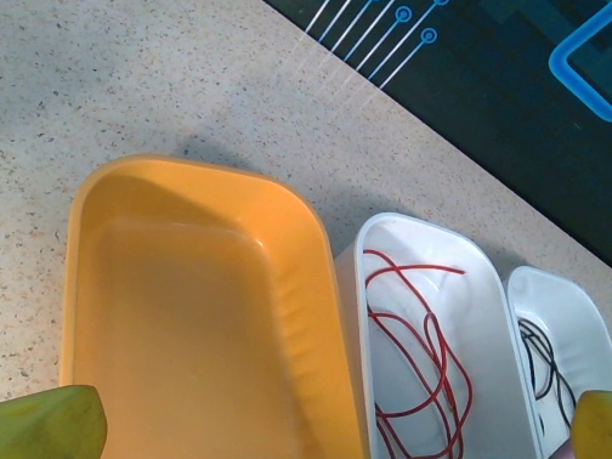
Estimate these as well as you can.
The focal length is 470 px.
Quick one: depth of the empty orange tub at pixel (197, 351)?
Options: 315mm | 1278mm | 635mm | 2575mm
315mm
Measure the surface at (119, 141) to the empty orange tub at pixel (197, 351), straight line.
Options: 112mm | 249mm | 167mm | 75mm
167mm
How far apart are the surface at (64, 79) and the surface at (321, 207) in real space, point to point?
Options: 114mm | 226mm
226mm
